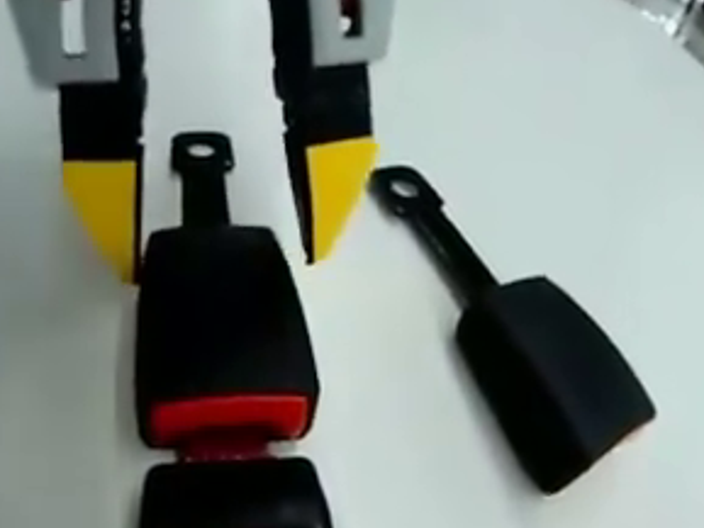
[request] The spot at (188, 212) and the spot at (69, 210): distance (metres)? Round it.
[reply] 0.05 metres
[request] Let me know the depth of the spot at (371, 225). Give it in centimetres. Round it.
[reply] 22 centimetres
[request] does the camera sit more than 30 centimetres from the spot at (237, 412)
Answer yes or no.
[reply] No
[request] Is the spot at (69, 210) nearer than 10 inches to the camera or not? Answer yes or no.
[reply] Yes
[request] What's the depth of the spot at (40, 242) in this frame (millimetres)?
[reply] 175 millimetres
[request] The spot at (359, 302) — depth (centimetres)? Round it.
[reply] 19 centimetres
